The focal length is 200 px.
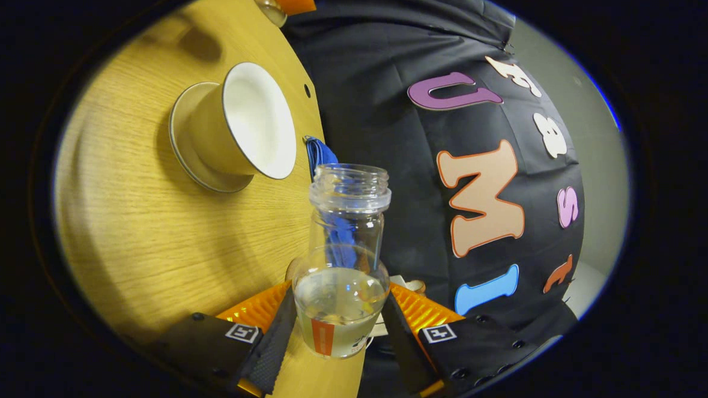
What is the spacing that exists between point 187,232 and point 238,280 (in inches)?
2.39

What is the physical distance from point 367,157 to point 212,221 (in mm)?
533

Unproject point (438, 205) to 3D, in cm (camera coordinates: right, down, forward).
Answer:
(25.7, 2.2, 54.4)

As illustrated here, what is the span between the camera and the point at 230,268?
0.380 feet

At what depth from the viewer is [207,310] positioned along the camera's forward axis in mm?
75

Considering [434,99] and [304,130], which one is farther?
[434,99]

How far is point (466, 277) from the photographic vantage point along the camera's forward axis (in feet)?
1.67

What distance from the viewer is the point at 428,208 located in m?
0.55

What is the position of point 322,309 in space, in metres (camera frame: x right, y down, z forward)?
(-0.016, 0.069, 0.088)

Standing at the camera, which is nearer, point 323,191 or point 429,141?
point 323,191

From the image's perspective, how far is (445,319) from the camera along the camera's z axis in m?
0.08

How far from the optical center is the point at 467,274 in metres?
0.51

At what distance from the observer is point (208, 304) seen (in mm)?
78

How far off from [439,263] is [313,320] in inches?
21.55

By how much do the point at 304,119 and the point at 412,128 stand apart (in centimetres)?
34.6

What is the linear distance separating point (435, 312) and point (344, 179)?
0.10 metres

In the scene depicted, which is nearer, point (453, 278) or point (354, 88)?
point (453, 278)

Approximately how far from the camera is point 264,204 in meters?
0.20

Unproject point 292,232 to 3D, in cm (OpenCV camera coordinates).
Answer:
(-8.4, 5.1, 25.0)

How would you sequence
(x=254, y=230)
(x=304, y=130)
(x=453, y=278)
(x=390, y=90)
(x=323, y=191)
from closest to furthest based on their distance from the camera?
(x=323, y=191) → (x=254, y=230) → (x=304, y=130) → (x=453, y=278) → (x=390, y=90)

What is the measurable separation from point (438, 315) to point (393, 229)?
19.14 inches

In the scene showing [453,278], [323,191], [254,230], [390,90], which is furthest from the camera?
[390,90]

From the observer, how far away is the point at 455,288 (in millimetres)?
512
